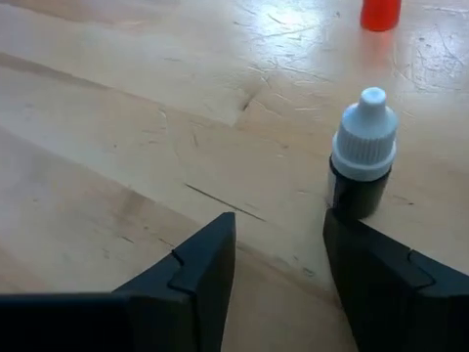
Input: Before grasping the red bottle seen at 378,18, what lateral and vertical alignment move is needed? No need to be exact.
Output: 4 cm right, then 7 cm up
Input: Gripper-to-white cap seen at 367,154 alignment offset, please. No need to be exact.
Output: 2 cm right, then 3 cm up
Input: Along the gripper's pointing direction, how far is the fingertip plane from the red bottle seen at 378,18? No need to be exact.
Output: 6 cm
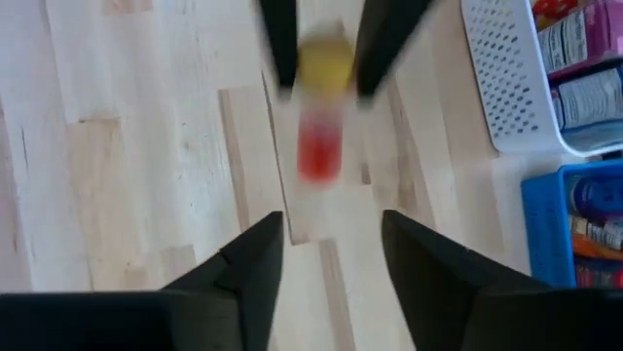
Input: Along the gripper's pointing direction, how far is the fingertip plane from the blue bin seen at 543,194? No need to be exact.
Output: 18 cm
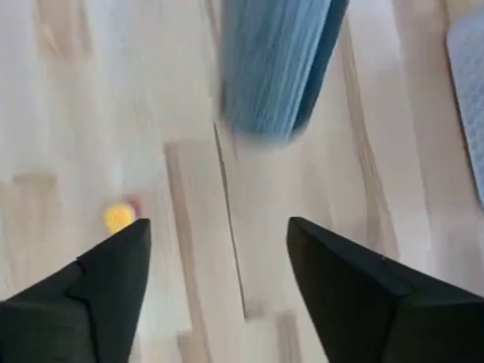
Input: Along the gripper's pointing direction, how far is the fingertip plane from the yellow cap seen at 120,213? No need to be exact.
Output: 9 cm
